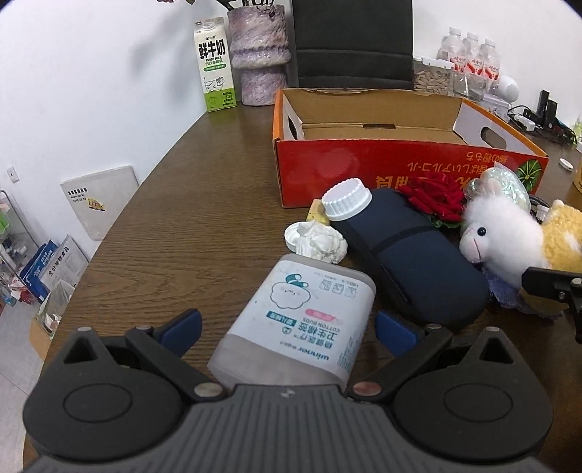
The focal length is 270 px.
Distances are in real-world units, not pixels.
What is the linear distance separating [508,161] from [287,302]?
0.891ft

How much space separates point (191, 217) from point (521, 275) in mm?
299

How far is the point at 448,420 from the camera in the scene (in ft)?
0.14

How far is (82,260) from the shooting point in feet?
3.61

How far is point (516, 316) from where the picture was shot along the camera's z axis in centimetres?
15.3

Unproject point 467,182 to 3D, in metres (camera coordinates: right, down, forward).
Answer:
(0.185, -0.063, 0.233)

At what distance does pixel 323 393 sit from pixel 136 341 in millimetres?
64

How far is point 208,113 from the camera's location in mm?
562

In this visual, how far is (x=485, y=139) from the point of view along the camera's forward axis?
32.3cm

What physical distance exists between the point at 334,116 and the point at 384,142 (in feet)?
0.76

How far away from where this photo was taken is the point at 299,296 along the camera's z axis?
0.456ft

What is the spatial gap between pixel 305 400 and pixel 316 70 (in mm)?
602

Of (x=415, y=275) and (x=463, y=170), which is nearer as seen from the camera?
(x=415, y=275)

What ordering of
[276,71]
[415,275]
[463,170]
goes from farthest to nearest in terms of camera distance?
[276,71], [463,170], [415,275]

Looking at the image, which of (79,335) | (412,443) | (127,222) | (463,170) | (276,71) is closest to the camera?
(412,443)

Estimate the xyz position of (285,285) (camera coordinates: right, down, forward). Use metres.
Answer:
(-0.002, 0.023, 0.145)

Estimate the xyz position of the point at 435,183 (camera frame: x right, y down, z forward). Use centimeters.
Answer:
(11.9, -4.9, 19.3)

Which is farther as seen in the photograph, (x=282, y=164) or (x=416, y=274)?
(x=282, y=164)

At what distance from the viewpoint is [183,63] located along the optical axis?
571 millimetres

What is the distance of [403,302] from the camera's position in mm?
151

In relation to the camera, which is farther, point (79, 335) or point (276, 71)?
point (276, 71)

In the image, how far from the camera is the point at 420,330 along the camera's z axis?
0.10m

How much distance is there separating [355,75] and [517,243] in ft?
1.68
